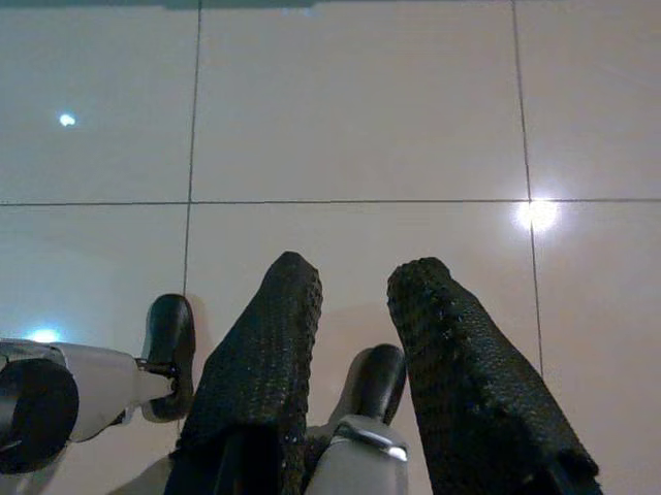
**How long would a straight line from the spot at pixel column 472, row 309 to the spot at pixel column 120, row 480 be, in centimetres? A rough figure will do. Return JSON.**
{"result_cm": 75}

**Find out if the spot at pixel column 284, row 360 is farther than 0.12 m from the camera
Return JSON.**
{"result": false}

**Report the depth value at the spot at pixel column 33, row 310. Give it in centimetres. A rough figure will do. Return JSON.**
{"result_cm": 68}

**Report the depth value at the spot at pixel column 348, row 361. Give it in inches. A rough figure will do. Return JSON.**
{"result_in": 26}

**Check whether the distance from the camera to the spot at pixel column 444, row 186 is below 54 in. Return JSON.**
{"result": true}

